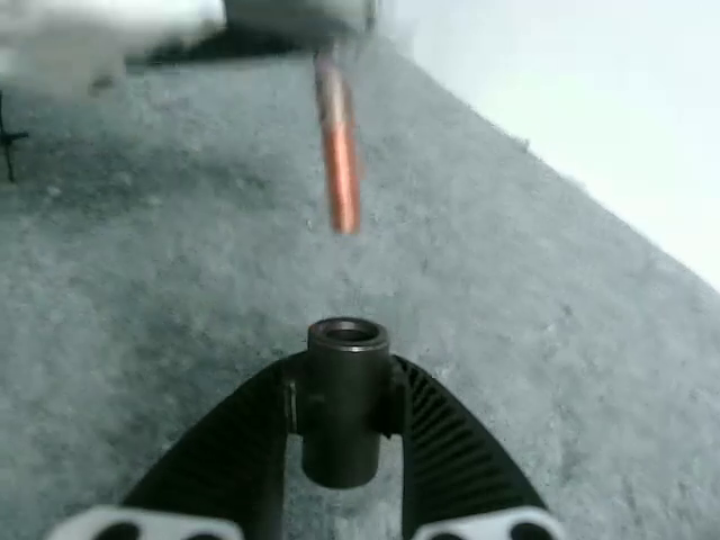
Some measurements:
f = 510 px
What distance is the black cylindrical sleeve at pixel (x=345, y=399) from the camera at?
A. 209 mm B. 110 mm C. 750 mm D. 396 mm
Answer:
B.
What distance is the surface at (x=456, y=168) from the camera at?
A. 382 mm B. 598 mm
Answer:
A.
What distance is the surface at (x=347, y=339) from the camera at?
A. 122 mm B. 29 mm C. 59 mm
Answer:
A.
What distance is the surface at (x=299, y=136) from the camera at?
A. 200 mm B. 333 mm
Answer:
B.
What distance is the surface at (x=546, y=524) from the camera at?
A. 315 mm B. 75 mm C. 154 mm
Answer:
B.
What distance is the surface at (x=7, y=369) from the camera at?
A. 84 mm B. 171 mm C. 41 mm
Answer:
B.
